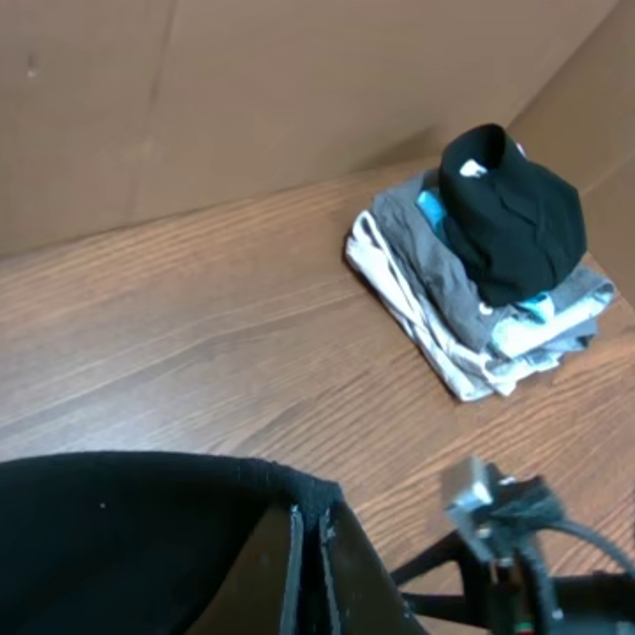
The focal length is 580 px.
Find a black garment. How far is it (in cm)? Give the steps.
Location: (515, 228)
Edge pixels: (460, 136), (555, 286)
Size in pixels = √((555 − 460)² + (286 − 136)²) = 178 px
True size ≈ 22.0 cm
Distance from the camera = focal length × true size / size in pixels = 580 × 22.0 / 178 = 71.7 cm
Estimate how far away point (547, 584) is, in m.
0.294
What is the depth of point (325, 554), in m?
0.072
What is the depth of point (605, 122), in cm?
82.9
